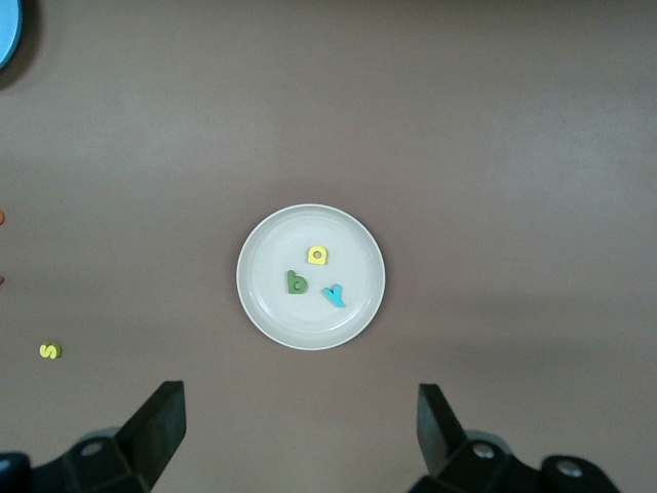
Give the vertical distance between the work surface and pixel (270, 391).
0.0 inches
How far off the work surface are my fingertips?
15.4 inches
